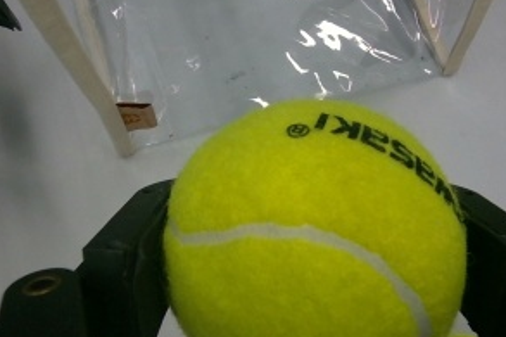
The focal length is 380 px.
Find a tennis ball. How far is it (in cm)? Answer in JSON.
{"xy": [315, 237], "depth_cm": 6.0}
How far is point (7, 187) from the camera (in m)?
0.233
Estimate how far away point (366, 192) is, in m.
0.063
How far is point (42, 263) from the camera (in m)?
0.223
